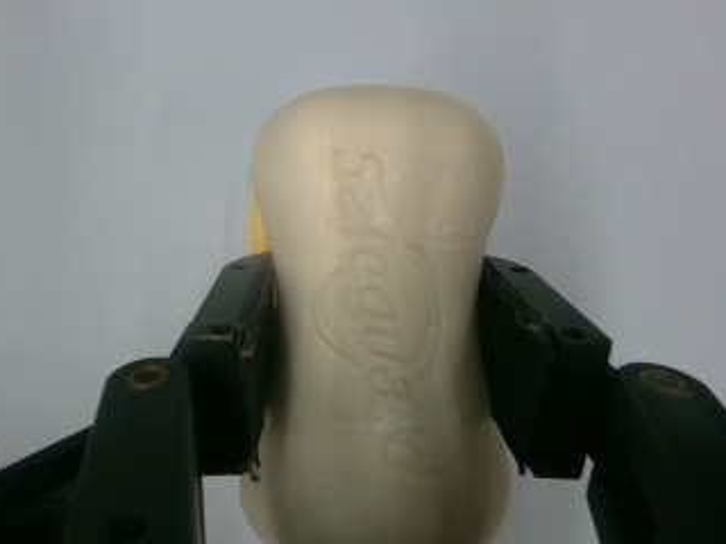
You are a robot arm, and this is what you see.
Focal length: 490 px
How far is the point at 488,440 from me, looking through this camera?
8.2 centimetres
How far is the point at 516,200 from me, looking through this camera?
25.0 centimetres
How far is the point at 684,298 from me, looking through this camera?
25.9 centimetres
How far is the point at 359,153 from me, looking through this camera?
7.4 centimetres
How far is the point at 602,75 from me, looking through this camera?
26.7 centimetres
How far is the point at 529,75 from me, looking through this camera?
26.0 centimetres
